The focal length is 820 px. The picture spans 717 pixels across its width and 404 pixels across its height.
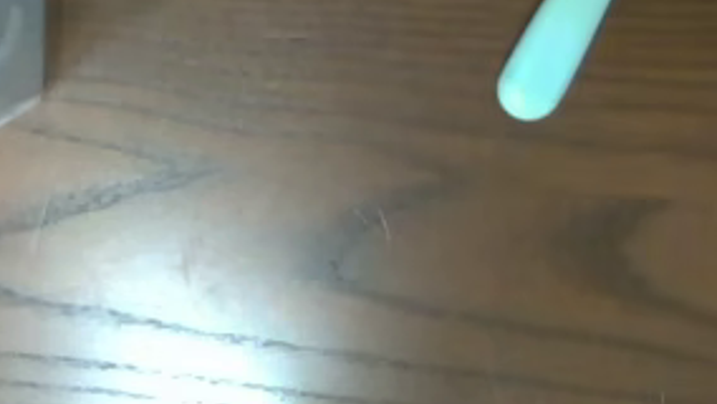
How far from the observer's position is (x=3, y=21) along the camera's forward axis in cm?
27.4

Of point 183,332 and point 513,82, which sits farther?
point 183,332

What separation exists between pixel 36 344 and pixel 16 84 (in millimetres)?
98

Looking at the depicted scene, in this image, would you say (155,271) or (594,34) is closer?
(594,34)

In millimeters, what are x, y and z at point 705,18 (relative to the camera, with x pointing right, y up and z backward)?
(115, 61, -275)

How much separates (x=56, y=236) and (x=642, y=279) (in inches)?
8.33

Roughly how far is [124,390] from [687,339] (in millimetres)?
209

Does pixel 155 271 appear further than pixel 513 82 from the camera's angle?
Yes

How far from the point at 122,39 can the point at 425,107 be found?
10.7cm

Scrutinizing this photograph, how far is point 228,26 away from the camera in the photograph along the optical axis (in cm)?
27.6

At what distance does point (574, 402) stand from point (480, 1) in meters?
0.15

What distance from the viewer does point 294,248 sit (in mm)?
296

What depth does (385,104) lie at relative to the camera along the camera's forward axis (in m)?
0.28

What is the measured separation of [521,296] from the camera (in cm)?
30.0

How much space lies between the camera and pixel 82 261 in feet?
0.98

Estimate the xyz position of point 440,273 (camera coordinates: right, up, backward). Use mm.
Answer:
(29, -26, -298)

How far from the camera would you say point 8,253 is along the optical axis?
0.30 meters

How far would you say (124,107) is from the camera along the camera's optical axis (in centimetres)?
28.3

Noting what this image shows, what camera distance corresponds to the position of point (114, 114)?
28.4 cm

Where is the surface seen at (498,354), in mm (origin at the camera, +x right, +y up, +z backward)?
(51, -56, -306)
